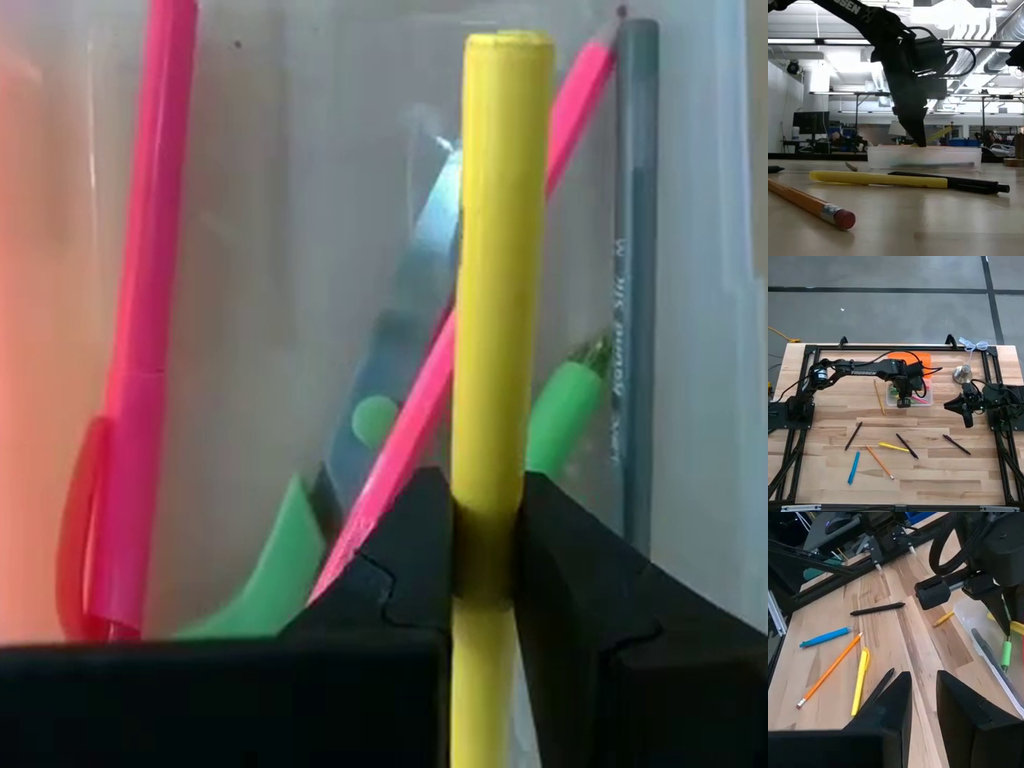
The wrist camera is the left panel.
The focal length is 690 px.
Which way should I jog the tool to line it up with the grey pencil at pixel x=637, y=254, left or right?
right
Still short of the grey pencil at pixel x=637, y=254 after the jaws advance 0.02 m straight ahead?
yes
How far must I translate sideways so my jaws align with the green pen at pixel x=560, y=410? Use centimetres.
1.5 right
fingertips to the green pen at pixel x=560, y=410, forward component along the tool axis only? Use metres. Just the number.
0.030
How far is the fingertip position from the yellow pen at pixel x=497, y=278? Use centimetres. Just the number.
4.5
